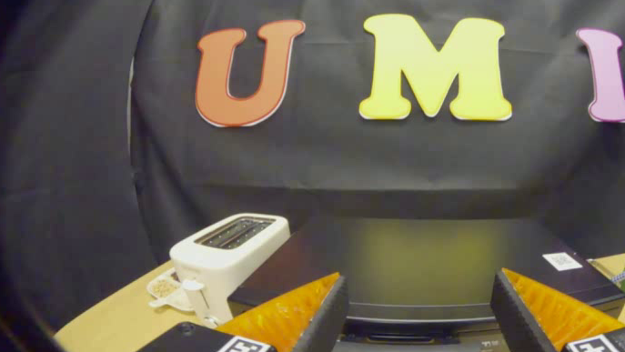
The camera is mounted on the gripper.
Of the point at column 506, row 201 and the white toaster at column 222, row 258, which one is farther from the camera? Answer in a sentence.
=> Between the white toaster at column 222, row 258 and the point at column 506, row 201, the object deeper in the scene is the point at column 506, row 201.
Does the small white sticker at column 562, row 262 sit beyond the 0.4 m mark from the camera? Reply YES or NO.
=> NO
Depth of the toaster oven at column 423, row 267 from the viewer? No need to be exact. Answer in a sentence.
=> The z-distance from the camera to the toaster oven at column 423, row 267 is 0.24 m.
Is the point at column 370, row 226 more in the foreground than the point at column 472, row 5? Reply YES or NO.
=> YES
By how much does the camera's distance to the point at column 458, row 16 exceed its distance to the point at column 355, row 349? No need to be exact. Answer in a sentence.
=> The camera's distance to the point at column 458, row 16 is greater than its distance to the point at column 355, row 349 by 0.36 m.
